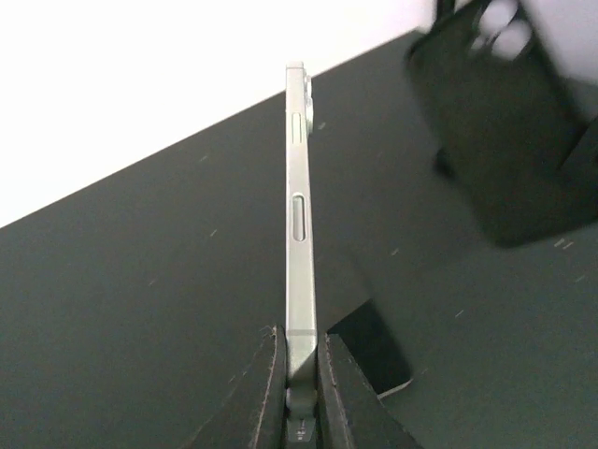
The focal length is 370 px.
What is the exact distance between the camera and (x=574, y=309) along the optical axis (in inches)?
11.40

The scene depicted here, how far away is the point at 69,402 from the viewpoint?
0.321 metres

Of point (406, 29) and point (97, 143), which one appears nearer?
point (97, 143)

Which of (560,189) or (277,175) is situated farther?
(277,175)

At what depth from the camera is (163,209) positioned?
1.567 ft

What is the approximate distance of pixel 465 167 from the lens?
248mm

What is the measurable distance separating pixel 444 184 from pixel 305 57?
1.117ft

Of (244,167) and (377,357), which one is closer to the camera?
(377,357)

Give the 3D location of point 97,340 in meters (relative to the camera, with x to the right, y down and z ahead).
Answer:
(-0.200, 0.113, 0.359)

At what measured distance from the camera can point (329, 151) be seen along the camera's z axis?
19.26 inches

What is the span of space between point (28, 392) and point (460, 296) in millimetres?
402

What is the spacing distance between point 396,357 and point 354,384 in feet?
0.786

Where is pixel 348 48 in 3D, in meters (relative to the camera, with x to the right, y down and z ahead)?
(0.085, -0.310, 0.633)

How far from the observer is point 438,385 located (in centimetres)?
27.2

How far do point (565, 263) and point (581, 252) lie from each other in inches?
0.78

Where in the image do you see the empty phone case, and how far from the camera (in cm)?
[509,123], 22.2 cm

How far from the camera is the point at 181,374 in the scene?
0.318 meters

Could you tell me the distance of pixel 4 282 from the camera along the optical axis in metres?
0.445
